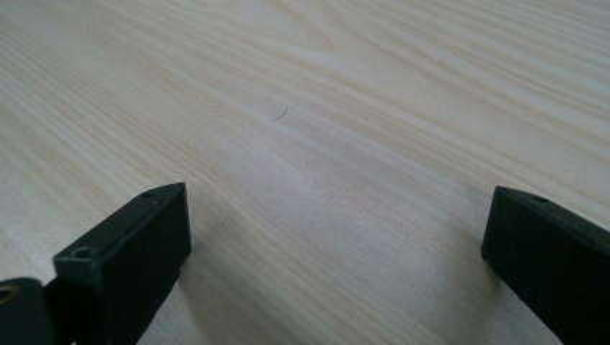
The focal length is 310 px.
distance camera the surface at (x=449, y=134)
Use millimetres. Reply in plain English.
The camera is 118 mm from the surface at (x=449, y=134).
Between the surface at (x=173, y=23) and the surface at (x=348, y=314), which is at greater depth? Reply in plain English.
Farther: the surface at (x=173, y=23)
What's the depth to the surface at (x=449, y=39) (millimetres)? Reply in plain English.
141 mm.
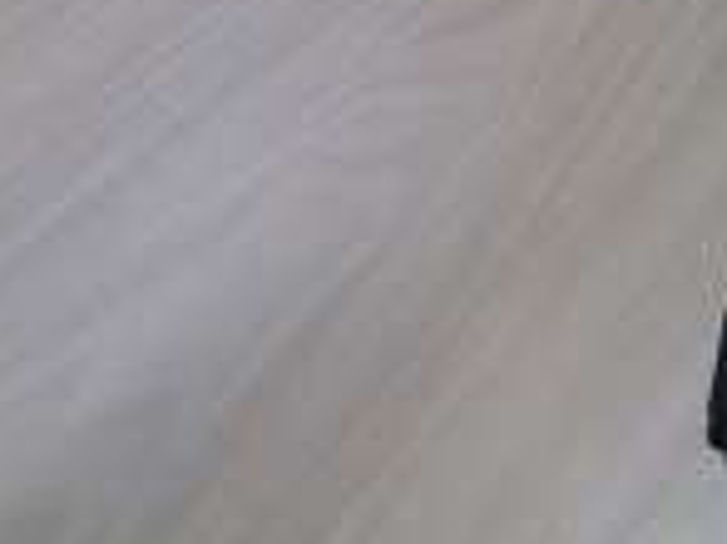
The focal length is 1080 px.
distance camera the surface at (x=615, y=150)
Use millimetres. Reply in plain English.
The camera is 325 mm from the surface at (x=615, y=150).
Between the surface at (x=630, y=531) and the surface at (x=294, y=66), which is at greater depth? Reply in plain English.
Farther: the surface at (x=294, y=66)
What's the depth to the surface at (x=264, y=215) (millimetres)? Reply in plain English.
286 mm.
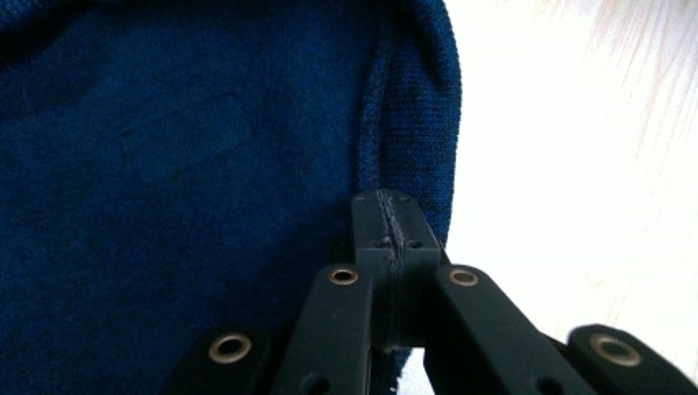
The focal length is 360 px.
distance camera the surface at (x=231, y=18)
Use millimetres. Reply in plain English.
The camera is 101 mm from the surface at (x=231, y=18).
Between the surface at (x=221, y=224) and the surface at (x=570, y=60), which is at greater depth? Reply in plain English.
Farther: the surface at (x=570, y=60)
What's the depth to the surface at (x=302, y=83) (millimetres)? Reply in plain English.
103 mm.
